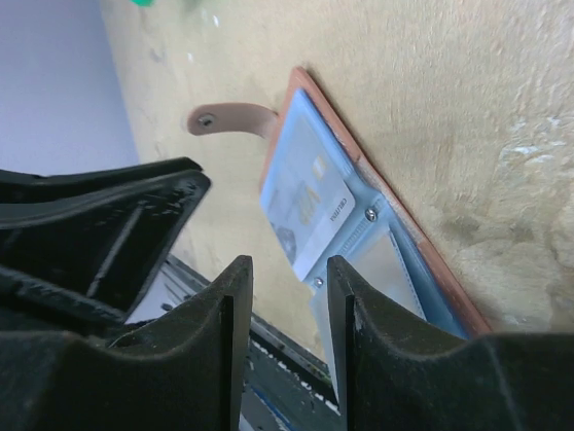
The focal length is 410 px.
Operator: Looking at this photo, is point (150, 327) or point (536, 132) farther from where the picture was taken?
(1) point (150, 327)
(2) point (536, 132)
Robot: 2
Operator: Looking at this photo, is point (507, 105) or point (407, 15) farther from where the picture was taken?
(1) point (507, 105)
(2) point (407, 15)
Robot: 2
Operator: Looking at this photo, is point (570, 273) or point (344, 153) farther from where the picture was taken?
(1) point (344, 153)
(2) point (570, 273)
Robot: 1
